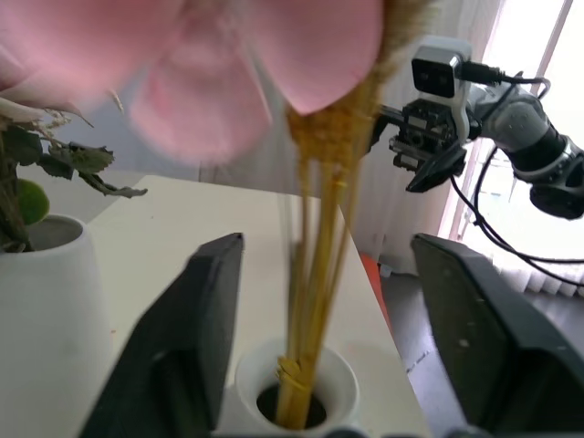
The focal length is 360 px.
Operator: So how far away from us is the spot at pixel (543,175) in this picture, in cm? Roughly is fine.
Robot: About 37 cm.
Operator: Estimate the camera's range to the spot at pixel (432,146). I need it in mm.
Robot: About 328 mm.
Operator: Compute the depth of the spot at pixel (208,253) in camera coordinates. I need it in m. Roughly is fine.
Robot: About 0.08 m.
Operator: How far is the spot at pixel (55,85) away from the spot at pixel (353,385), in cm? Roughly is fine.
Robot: About 15 cm.
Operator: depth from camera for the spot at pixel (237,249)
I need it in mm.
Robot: About 102 mm.
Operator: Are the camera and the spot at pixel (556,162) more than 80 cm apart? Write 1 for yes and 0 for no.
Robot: 0
